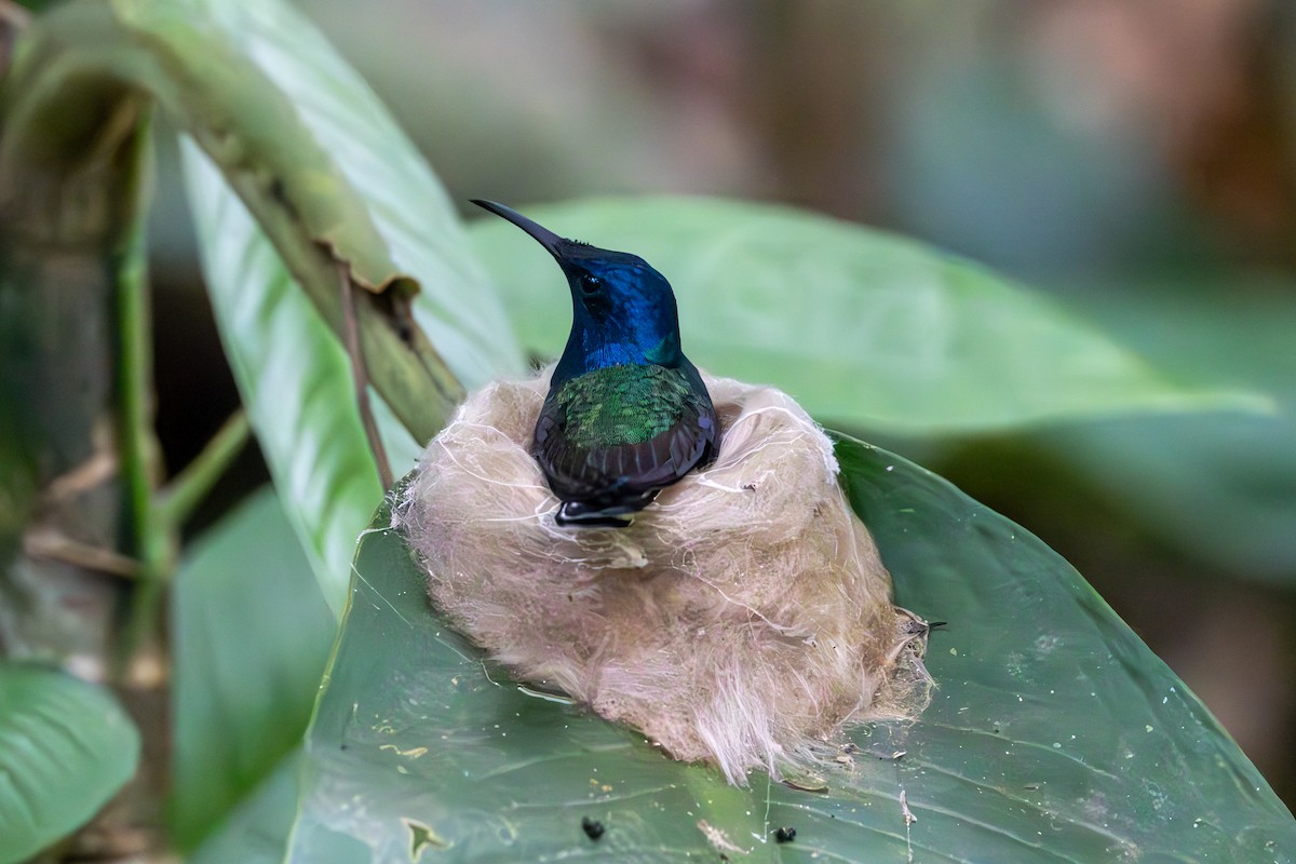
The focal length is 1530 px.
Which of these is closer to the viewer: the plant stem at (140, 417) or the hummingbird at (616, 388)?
The hummingbird sits closer.
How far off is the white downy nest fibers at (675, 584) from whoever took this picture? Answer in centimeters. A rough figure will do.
It's roughly 22 cm from the lens.
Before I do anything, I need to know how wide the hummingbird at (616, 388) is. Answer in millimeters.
That'd be about 25 mm.
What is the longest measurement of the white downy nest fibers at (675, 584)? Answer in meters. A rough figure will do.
Around 0.08 m long.
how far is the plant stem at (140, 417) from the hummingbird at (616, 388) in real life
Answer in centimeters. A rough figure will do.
I get 13 cm.
